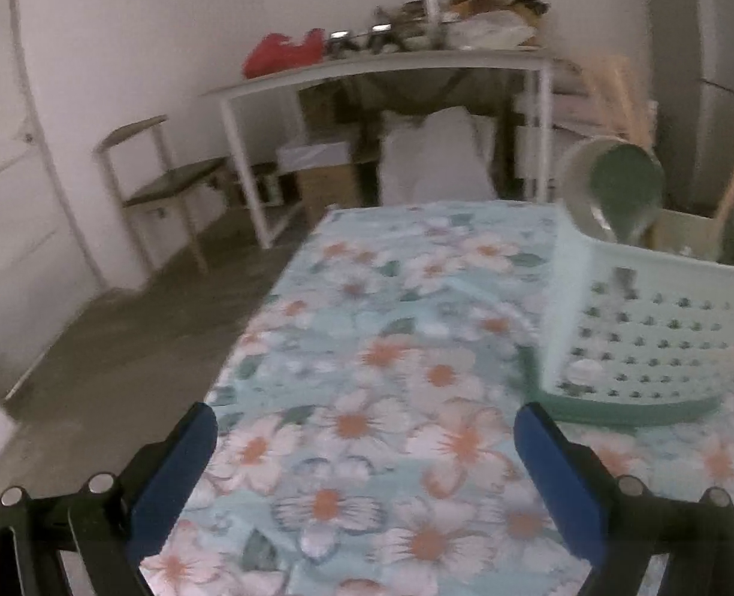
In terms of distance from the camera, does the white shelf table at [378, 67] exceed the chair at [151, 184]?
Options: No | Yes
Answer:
No
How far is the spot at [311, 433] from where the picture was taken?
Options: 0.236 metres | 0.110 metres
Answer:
0.236 metres
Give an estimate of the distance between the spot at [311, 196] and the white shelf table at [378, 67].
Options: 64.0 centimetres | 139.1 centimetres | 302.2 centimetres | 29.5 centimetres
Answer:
64.0 centimetres
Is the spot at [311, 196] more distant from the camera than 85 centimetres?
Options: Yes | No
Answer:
Yes
